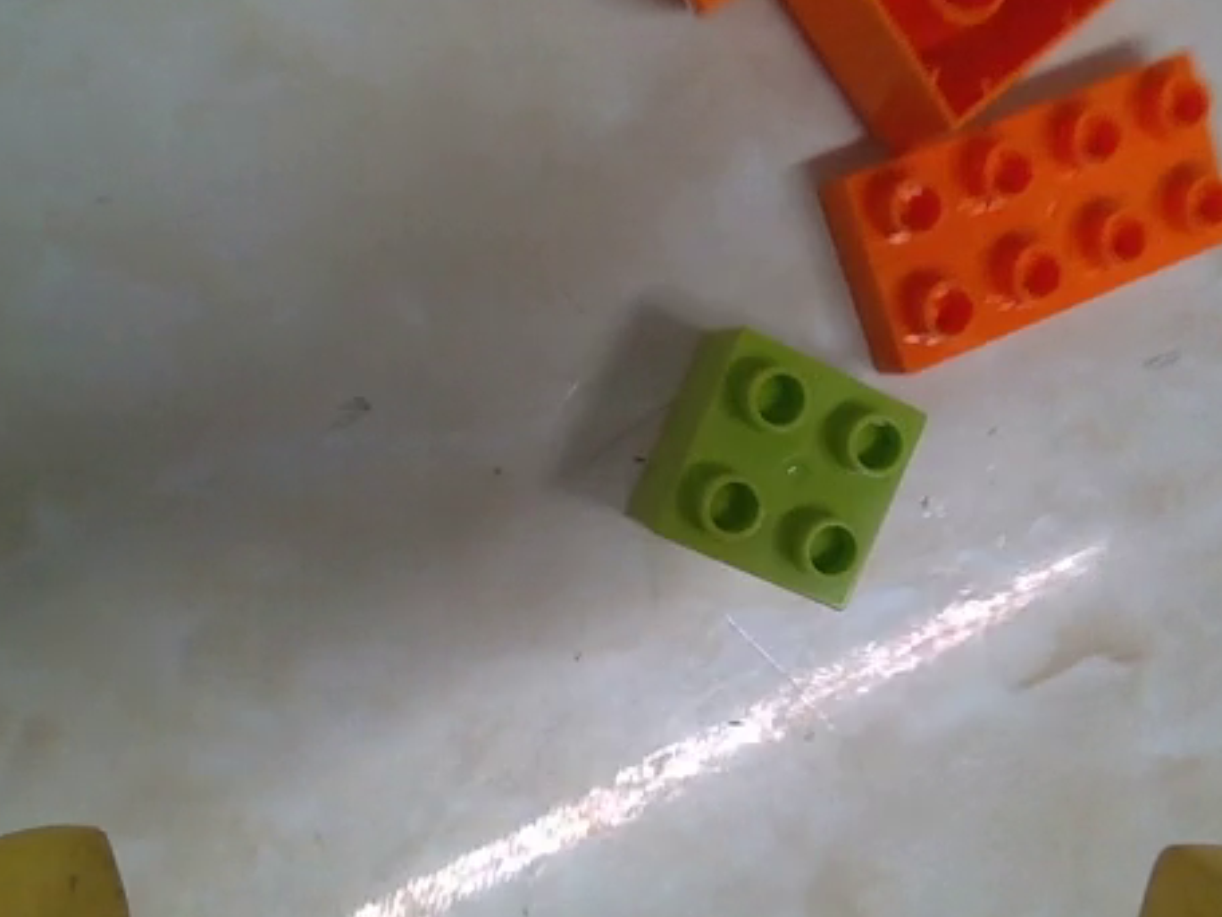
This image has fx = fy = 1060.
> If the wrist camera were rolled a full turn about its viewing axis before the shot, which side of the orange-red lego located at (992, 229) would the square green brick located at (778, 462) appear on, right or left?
left
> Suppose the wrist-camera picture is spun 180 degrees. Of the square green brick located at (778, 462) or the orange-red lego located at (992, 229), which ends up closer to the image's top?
the square green brick
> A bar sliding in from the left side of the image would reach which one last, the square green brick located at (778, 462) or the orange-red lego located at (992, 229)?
the orange-red lego
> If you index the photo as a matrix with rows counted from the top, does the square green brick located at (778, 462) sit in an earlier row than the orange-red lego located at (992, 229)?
no
